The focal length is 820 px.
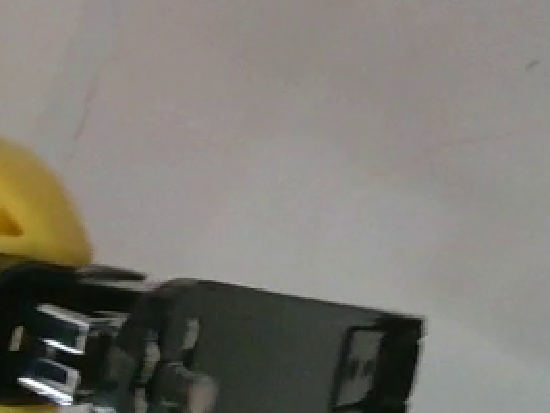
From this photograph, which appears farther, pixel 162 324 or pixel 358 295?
pixel 358 295

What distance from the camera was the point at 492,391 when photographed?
28.6 centimetres

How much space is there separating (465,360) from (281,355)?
0.144 metres

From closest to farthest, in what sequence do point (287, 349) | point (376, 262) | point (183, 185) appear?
point (287, 349), point (376, 262), point (183, 185)

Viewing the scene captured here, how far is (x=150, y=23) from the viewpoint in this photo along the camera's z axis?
481 mm

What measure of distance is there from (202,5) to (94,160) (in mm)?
114

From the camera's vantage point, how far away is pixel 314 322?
0.595 feet

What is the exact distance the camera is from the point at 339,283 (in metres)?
0.340

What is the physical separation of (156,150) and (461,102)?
0.183 m

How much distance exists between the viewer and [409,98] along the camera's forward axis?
1.117 feet

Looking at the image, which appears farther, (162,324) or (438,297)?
(438,297)

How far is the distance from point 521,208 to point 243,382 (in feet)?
0.562

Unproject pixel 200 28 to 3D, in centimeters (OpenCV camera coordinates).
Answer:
(-4.2, -9.8, 44.7)

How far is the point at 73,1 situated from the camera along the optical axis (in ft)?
1.803

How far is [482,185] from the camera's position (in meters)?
0.308

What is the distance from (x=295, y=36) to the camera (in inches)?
15.50

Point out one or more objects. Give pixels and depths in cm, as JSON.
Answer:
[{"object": "stapler", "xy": [256, 395], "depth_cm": 16.0}]

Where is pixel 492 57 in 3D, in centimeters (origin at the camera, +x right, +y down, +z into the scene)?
(8.2, -5.7, 31.9)
